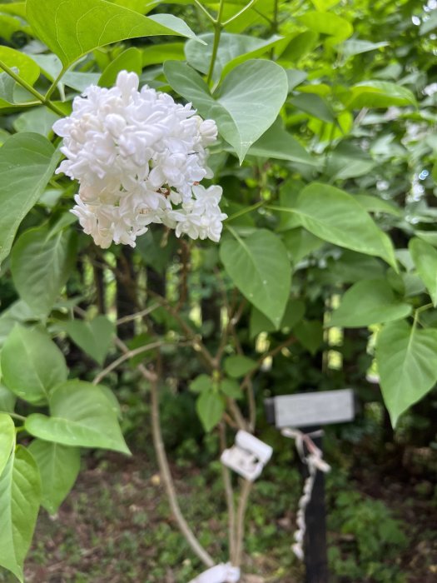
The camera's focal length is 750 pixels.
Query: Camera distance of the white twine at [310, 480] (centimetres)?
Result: 136.6 centimetres.
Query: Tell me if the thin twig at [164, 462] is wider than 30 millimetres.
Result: No.
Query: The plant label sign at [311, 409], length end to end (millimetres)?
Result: 156 millimetres.
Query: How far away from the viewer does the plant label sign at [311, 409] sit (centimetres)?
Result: 133.2 centimetres.
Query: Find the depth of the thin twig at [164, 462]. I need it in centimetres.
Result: 147.3 centimetres.
